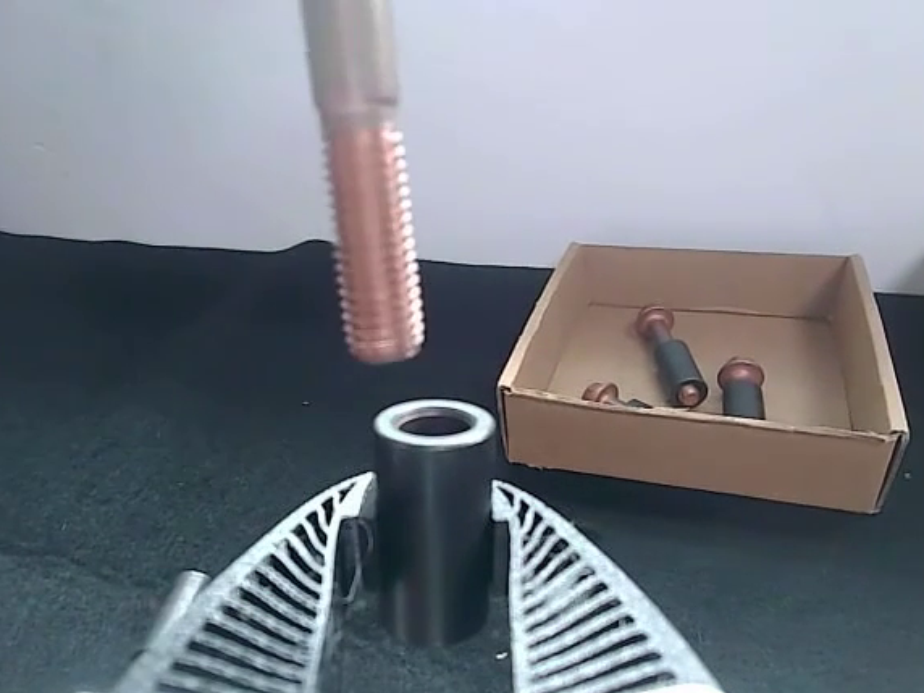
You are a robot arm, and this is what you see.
**Which one's further back, the dark upright sleeve or the cardboard box? Answer in a sentence.**
I think the cardboard box.

**With the gripper opened to 5 cm, will the dark upright sleeve fit between the fingers?**
yep

**Could you tell me how long the dark upright sleeve is in the real world? Give it in cm. Answer in a sentence.**
It comes to about 4.1 cm.

